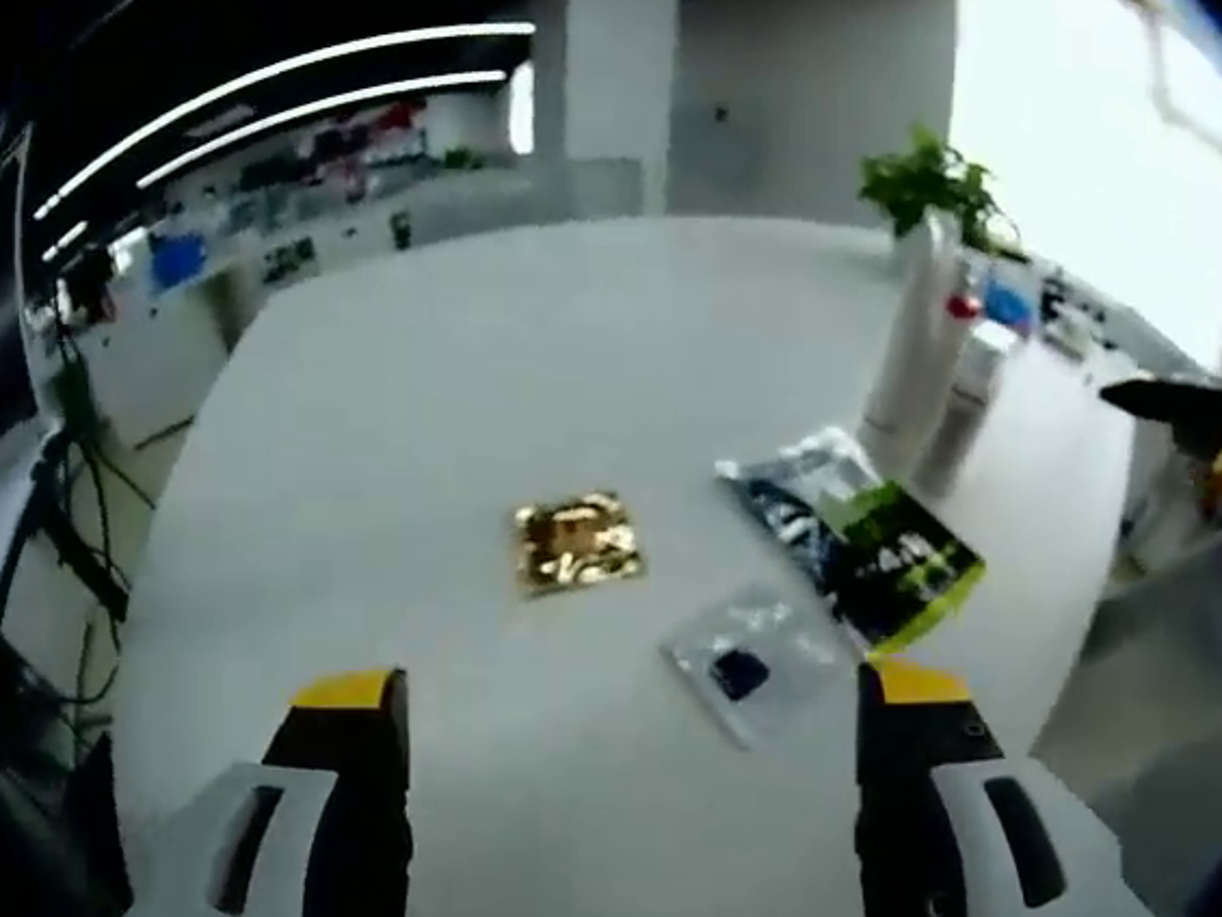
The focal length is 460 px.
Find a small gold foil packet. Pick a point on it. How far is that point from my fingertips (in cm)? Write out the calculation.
Where the fingertips would meet: pixel (608, 653), depth ≈ 12.4 cm
Small gold foil packet: pixel (576, 539), depth ≈ 25.0 cm
Ahead = object depth - fingertip depth = 25.0 - 12.4 = 12.6 cm
Right of the fingertips ≈ -2.0 cm
Down from the fingertips ≈ -1.6 cm
Distance = sqrt(ahead^2 + right^2 + down^2) = sqrt(12.6^2 + (-2.0)^2 + (-1.6)^2) = 12.9 cm
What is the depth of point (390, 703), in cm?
8.2
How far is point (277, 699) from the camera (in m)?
0.162
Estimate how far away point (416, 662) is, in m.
0.190
